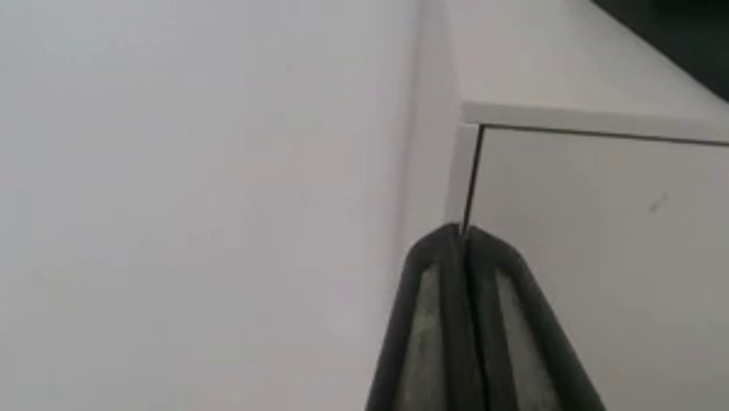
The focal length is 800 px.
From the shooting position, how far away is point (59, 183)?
763 millimetres

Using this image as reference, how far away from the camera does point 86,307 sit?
0.84 meters

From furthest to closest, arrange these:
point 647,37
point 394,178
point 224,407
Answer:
point 224,407 → point 394,178 → point 647,37

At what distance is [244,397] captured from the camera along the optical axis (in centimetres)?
91.2

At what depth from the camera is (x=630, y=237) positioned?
0.40 meters

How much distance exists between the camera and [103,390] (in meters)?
0.91

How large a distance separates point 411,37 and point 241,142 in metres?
0.18

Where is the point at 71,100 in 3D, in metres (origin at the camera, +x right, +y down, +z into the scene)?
(-0.258, -0.091, 0.719)

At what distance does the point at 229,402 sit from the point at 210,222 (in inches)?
10.01

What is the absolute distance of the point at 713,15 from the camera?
1.431 ft

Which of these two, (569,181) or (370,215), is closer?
(569,181)

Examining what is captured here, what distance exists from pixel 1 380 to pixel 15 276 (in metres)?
0.16

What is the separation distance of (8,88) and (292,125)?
0.820ft

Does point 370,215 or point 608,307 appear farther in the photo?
point 370,215

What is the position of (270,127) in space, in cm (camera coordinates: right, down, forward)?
(-8.4, -6.8, 72.6)

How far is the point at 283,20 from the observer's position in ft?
2.23

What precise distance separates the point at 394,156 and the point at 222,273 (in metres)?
0.22

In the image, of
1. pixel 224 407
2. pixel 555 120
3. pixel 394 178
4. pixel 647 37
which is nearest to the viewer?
pixel 555 120

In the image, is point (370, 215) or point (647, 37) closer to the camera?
point (647, 37)

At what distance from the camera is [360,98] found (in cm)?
71.0

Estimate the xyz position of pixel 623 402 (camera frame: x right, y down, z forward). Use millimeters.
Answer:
(161, 122, 471)

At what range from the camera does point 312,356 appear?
2.865 feet

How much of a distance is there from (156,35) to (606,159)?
0.44m
